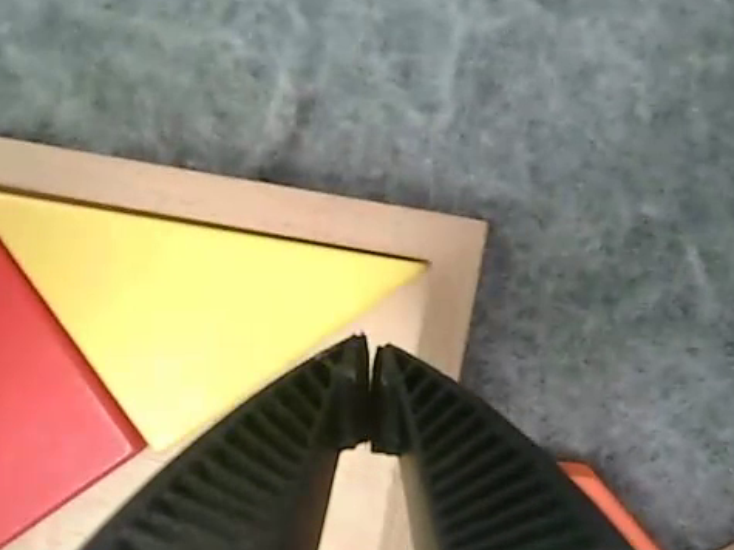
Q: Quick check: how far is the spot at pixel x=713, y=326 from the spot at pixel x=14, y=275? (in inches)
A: 6 inches.
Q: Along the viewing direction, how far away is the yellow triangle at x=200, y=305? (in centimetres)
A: 15 centimetres.
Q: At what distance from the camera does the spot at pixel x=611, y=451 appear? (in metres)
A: 0.16 metres.
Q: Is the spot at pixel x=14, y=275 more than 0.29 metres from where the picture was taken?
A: No.
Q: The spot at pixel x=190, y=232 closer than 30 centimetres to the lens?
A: Yes.
